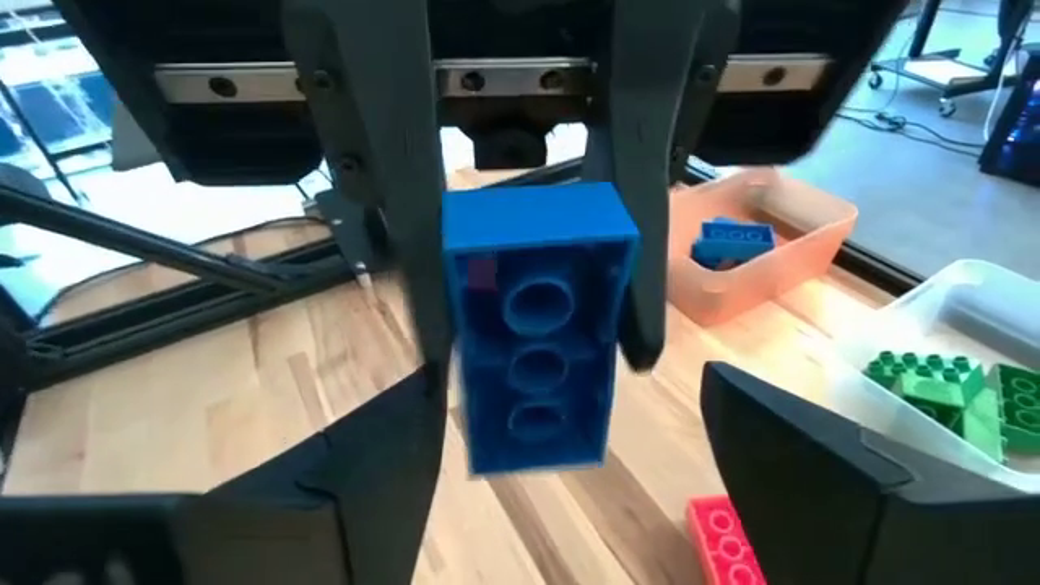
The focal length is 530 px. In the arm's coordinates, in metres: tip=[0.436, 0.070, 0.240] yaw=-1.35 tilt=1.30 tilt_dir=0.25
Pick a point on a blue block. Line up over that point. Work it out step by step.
Blue block: at (537, 325)
Going straight down, the gripper lands at: (579, 383)
Offset right in the picture ≈ -0.008 m
Offset up in the picture ≈ 0.003 m
Picture right, in the arm's axes = (cos(yaw), sin(yaw)) = (cos(-1.35), sin(-1.35)) = (0.219, -0.976)
Picture up, in the arm's axes = (-sin(yaw), cos(yaw)) = (0.976, 0.219)
Move = offset right × picture right + offset up × picture up = -0.008 × (0.219, -0.976) + 0.003 × (0.976, 0.219) = (0.001, 0.008) m
Goal = tip + move = (0.436, 0.070) + (0.001, 0.008) = (0.437, 0.078) m
Length of the move = √(0.001² + 0.008²) = 0.008 m
Lined up to begin with (within 0.02 m)? 0.008 < 0.02, so yes
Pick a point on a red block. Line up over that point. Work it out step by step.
Red block: at (723, 545)
Going straight down, the gripper lands at: (579, 383)
Offset right in the picture ≈ 0.078 m
Offset up in the picture ≈ 0.081 m (as if seen from straight overhead; perspective puts the point's pixel below the landing spot)
Picture right, in the arm's axes = (cos(yaw), sin(yaw)) = (cos(-1.35), sin(-1.35)) = (0.219, -0.976)
Picture up, in the arm's axes = (-sin(yaw), cos(yaw)) = (0.976, 0.219)
Move = offset right × picture right + offset up × picture up = 0.078 × (0.219, -0.976) + 0.081 × (0.976, 0.219) = (0.096, -0.058) m
Goal = tip + move = (0.436, 0.070) + (0.096, -0.058) = (0.532, 0.012) m
Length of the move = √(0.096² + (-0.058)²) = 0.112 m
Lined up to begin with (within 0.02 m)? 0.112 ≥ 0.02, so no
